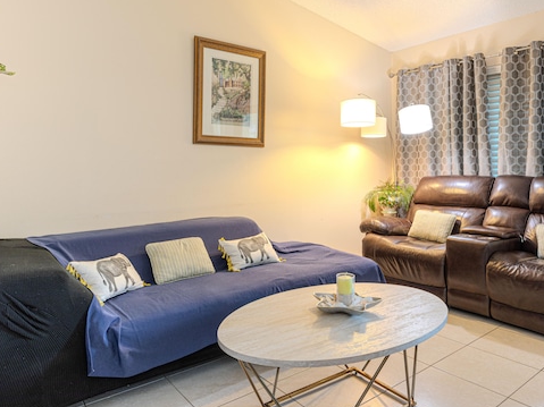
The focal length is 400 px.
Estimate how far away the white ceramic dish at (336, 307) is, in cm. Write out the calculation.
Edge pixels: (313, 296), (381, 301)
Real size ≈ 32.0 cm
Size in the image = sqrt((381 - 313)^2 + (301 - 296)^2) = 68 px
Distance from the camera = focal length * real size / size in the image = 400 * 32.0 / 68 = 188.2 cm
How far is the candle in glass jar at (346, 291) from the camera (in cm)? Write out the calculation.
Edge pixels: (346, 272), (345, 305)
Real size ≈ 15.7 cm
Size in the image = sqrt((346 - 345)^2 + (305 - 272)^2) = 33 px
Distance from the camera = focal length * real size / size in the image = 400 * 15.7 / 33 = 190.3 cm
